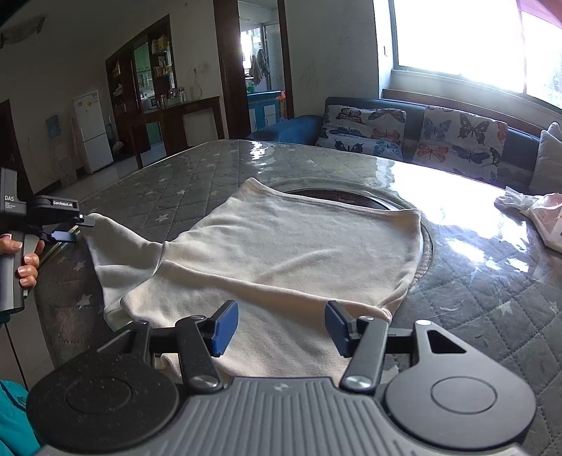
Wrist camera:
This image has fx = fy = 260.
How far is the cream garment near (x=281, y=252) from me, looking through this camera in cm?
30.3
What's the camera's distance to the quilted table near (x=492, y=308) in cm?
19.4
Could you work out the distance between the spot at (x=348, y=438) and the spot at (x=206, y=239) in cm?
31.3
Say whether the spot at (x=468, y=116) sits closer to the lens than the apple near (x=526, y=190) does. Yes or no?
Apple not visible
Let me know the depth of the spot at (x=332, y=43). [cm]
163.3
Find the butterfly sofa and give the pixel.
(x=457, y=140)
